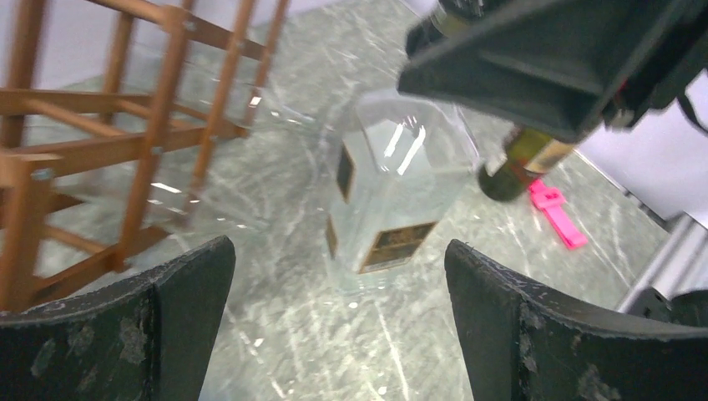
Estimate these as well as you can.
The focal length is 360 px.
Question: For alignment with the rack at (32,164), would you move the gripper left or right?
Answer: Left.

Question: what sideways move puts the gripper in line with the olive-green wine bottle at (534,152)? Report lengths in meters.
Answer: 0.227 m to the right, roughly.

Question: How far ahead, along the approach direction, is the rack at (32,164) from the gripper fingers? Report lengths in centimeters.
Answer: 5.7 cm.

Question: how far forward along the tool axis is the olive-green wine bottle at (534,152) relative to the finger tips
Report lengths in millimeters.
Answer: 248 mm in the pointing direction.

